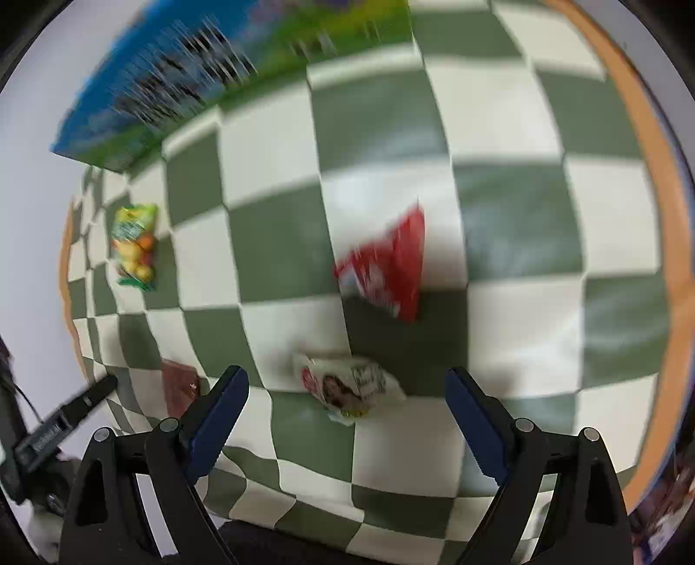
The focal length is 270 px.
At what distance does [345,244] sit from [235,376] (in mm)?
103

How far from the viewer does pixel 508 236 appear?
0.135 m

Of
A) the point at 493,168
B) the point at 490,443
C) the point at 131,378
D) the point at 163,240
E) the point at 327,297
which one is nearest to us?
the point at 490,443

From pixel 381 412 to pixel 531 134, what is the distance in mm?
219

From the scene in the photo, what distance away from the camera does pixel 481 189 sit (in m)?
0.134

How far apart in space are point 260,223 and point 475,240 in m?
0.141

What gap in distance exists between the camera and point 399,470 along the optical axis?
0.183 metres

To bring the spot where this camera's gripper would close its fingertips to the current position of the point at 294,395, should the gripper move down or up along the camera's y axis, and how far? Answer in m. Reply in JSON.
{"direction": "down", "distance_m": 0.043}

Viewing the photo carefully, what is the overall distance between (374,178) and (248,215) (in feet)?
0.307

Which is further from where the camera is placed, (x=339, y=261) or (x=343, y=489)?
(x=343, y=489)

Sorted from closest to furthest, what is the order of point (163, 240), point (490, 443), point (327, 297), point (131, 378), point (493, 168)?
point (490, 443)
point (493, 168)
point (327, 297)
point (163, 240)
point (131, 378)

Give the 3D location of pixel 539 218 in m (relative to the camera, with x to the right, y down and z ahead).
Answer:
(0.118, -0.047, 0.127)

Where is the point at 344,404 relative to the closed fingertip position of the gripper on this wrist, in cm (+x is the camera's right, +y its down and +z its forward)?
(-0.2, 3.3, 3.2)

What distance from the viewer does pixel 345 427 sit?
0.632 ft

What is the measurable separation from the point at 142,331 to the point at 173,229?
0.149 m

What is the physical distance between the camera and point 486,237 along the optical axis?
0.456ft

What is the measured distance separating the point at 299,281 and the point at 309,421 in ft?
0.379

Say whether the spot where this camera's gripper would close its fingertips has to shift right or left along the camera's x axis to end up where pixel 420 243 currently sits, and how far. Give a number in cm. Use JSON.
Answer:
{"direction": "right", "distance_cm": 4.3}

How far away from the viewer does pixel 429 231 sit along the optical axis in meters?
0.149

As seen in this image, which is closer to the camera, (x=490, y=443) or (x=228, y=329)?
(x=490, y=443)

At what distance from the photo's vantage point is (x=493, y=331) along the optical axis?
14.8 cm

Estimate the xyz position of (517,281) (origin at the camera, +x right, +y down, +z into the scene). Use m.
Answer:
(0.103, -0.008, 0.138)

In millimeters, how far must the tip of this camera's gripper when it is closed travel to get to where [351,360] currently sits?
45

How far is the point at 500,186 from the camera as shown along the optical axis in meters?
0.131

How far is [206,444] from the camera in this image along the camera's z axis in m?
0.068

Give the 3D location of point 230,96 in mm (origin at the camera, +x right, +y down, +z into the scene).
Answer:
(-97, -167, 163)

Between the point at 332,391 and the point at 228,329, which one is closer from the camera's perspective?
the point at 332,391
